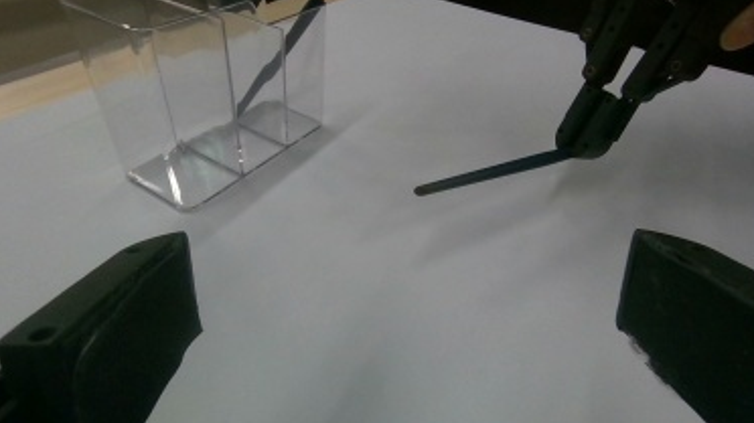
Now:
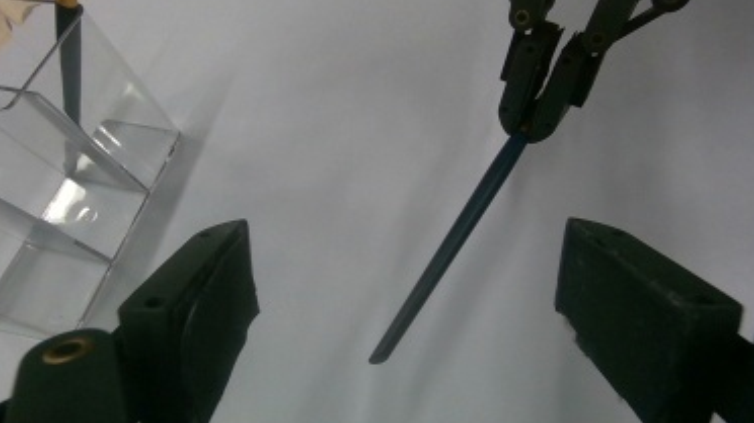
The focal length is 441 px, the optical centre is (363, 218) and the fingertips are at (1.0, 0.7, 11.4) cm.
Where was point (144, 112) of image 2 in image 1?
[309, 100]
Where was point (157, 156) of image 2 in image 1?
[300, 131]
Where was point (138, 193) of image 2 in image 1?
[279, 146]
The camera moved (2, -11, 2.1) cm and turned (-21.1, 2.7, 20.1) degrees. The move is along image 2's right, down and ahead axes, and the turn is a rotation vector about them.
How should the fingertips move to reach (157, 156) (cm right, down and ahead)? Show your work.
Same point in image 1: (300, 131)
Lens distortion: small
With the camera's turn undone = (300, 131) rotated by (21.1, -2.7, -20.1) degrees = (206, -21)
Parallax in y = -21 - 156 = -177 px
Pixels from centre = -21 - 218 = -239 px
Depth = (focal length × move down - pixels from centre × move ahead) / parallax = (441 × (-11) - (-239) × 2.1) / (-177) = (-4851 - (-501.9)) / (-177) = -4349.1 / (-177) = 24.6 cm
Right of the camera = (x - centre x) × depth / focal length = (157 - 363) × 24.6 / 441 = -11.5 cm
Down from the camera = (y - centre y) × depth / focal length = (156 - 218) × 24.6 / 441 = -3.5 cm
Offset = (right, down, depth) - fingertips = (-11.5, -3.5, 24.6) - (1.0, 0.7, 11.4) = (-12.5, -4.2, 13.2) cm
Is that point where the fingertips would close? no
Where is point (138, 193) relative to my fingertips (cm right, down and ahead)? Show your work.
Same point in image 1: (279, 146)
Lens distortion: small
With the camera's turn undone = (279, 146) rotated by (21.1, -2.7, -20.1) degrees = (192, 6)
Parallax in y = 6 - 193 = -187 px
Pixels from centre = 6 - 218 = -212 px
Depth = (focal length × move down - pixels from centre × move ahead) / parallax = (441 × (-11) - (-212) × 2.1) / (-187) = (-4851 - (-445.2)) / (-187) = -4405.8 / (-187) = 23.6 cm
Right of the camera = (x - centre x) × depth / focal length = (138 - 363) × 23.6 / 441 = -12.0 cm
Down from the camera = (y - centre y) × depth / focal length = (193 - 218) × 23.6 / 441 = -1.3 cm
Offset = (right, down, depth) - fingertips = (-12.0, -1.3, 23.6) - (1.0, 0.7, 11.4) = (-13.0, -2.0, 12.2) cm
Is that point where the fingertips would close? no
